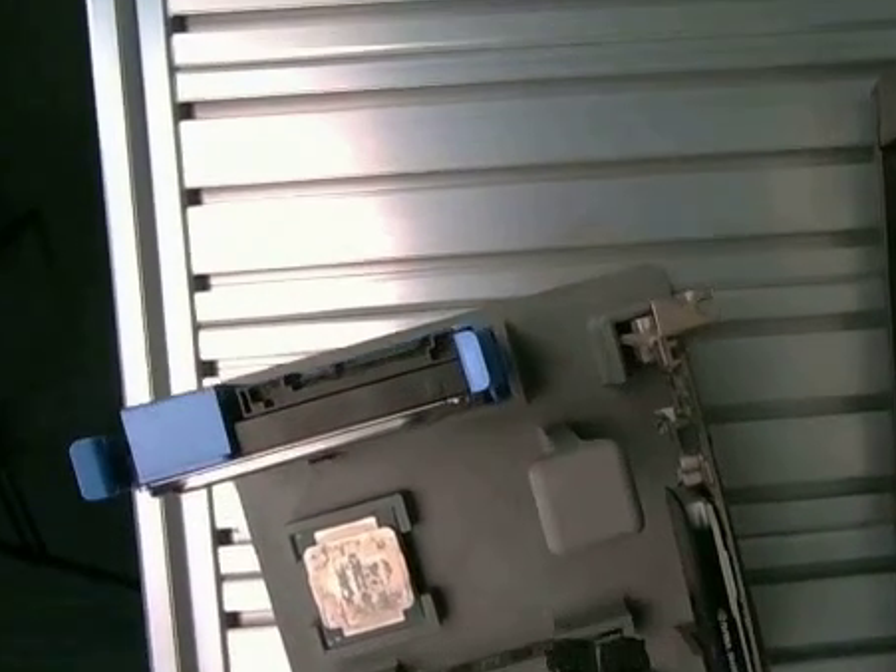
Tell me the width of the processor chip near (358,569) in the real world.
Around 4.4 centimetres across.
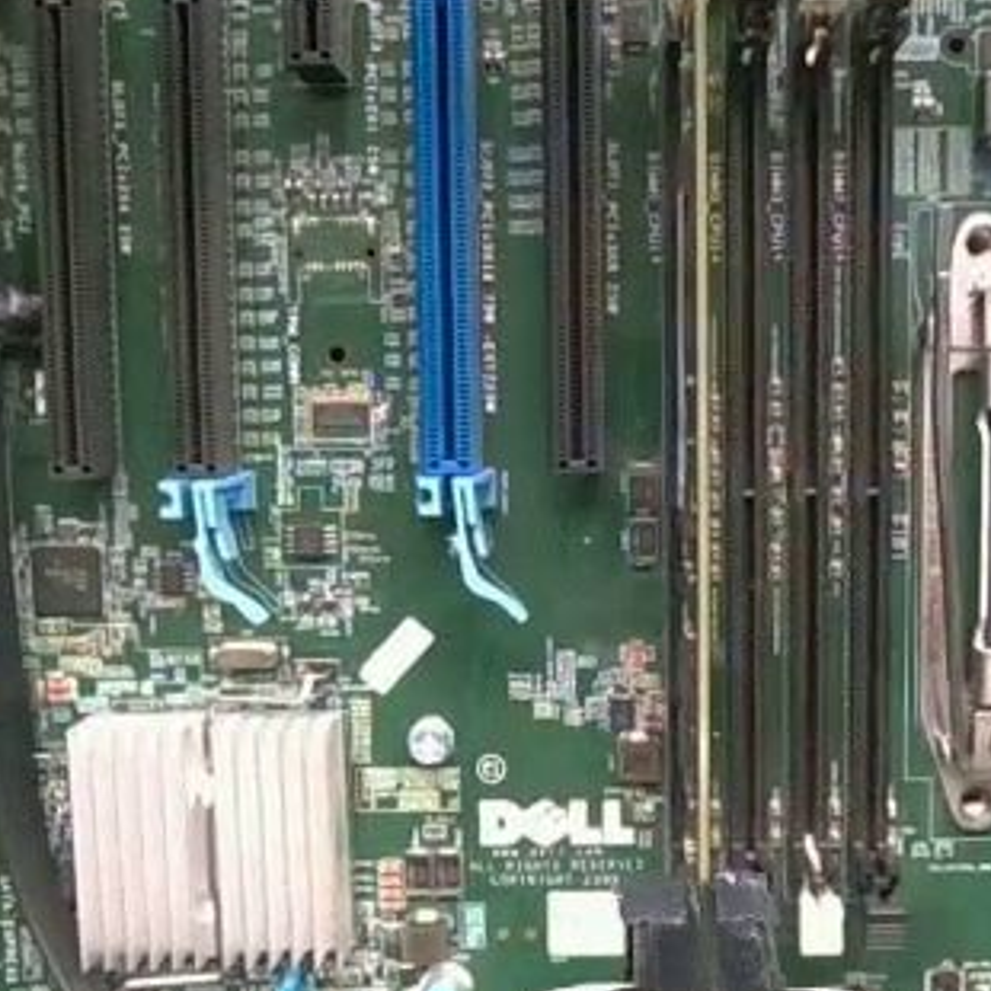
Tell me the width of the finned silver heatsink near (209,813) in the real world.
Around 4.5 centimetres across.
